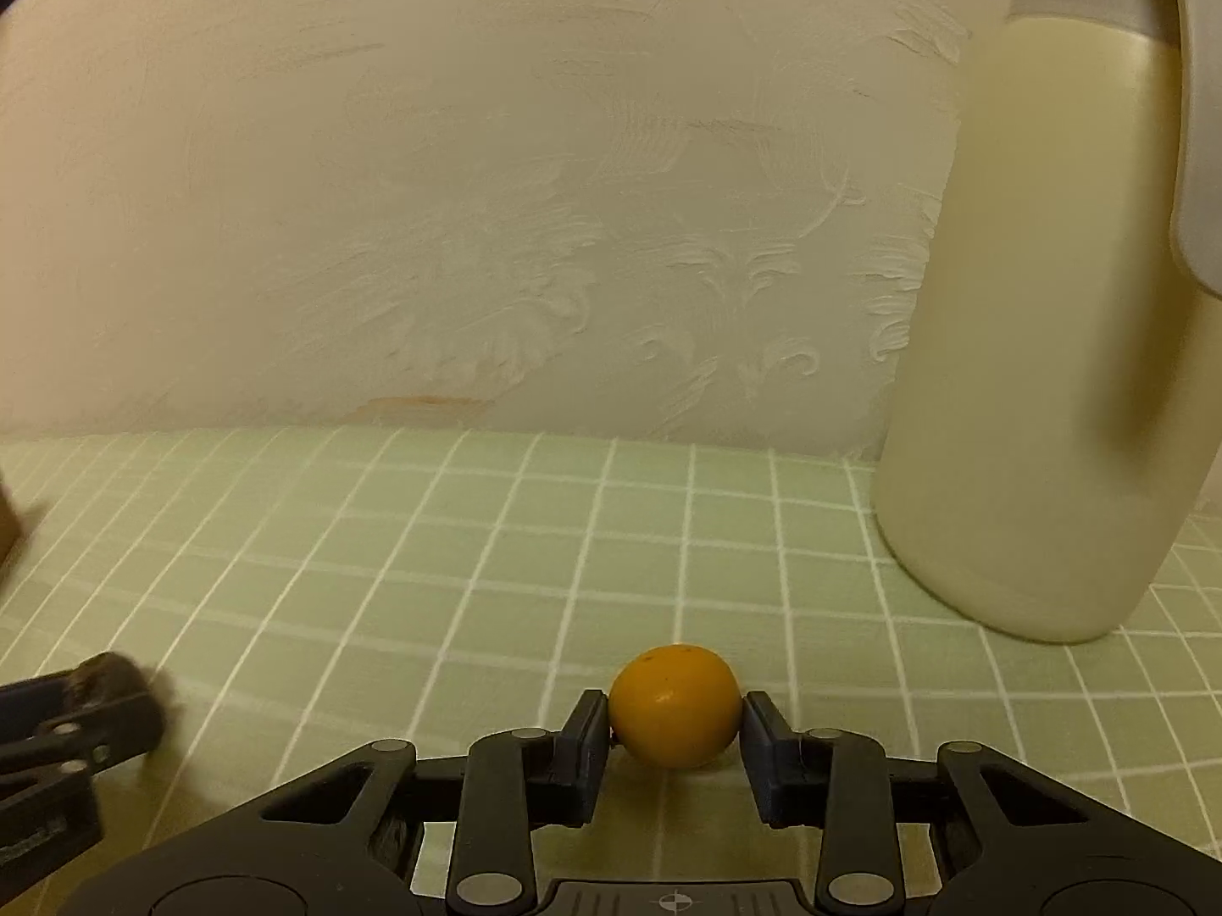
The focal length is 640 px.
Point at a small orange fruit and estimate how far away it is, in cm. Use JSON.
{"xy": [673, 715], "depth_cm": 12.9}
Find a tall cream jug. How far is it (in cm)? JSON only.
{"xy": [1067, 342], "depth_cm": 13.8}
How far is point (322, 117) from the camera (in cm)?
21.5
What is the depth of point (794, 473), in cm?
26.8
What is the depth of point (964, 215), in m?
0.15
